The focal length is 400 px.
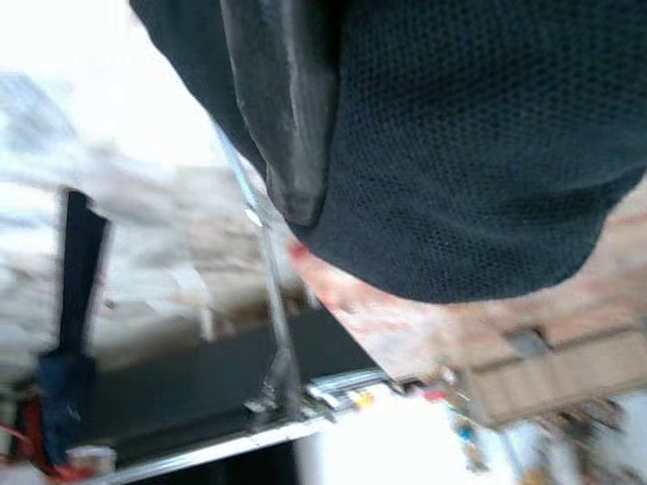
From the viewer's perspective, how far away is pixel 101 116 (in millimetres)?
1012

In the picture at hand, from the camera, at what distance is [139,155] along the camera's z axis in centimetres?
114.2

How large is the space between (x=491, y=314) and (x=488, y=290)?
0.487 m

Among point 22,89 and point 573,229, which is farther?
point 22,89

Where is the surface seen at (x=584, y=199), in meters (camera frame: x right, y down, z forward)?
(0.042, -0.008, 0.065)

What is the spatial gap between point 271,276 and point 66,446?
582mm

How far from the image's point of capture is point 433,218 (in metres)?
0.068

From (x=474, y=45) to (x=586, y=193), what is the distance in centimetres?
2.9

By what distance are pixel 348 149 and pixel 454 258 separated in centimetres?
2.8

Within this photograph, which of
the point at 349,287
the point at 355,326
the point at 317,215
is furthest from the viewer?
the point at 355,326

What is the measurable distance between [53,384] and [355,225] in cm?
106.2

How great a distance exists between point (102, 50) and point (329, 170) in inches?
40.48

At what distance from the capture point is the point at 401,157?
0.061 m

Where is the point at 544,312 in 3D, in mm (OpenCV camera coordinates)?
(312, 93, 573)

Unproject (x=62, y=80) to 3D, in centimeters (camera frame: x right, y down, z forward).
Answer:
(-59.7, -37.9, 91.1)

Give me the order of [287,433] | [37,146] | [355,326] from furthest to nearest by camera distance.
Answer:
1. [37,146]
2. [287,433]
3. [355,326]

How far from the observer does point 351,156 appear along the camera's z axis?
64 mm

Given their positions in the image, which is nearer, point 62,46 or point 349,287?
point 349,287

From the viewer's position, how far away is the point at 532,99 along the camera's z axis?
6.0 cm

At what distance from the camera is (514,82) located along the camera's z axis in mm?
60

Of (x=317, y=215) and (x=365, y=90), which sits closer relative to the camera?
(x=365, y=90)

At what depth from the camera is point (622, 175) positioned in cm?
6.4

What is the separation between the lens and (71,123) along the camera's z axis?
101.0 centimetres
